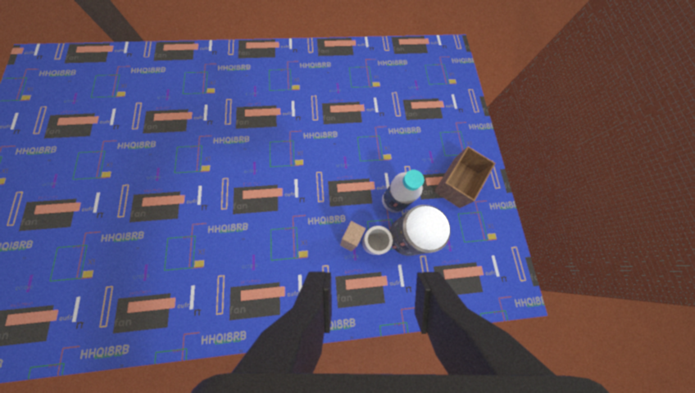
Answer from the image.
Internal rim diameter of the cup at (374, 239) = 1.5 inches
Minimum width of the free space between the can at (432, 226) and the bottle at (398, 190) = 0.5 inches
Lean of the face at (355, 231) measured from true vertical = 90°
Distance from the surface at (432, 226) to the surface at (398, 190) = 3.0 inches
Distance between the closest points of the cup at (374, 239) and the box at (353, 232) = 0.3 inches
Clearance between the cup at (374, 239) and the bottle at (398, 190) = 1.9 inches
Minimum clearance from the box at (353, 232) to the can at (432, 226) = 2.3 inches
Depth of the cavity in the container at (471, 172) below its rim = 2.1 inches
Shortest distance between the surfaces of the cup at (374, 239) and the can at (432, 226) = 0.3 inches
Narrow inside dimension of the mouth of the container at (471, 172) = 2.2 inches
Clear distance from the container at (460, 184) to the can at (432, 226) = 2.9 inches
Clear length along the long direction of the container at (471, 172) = 3.5 inches
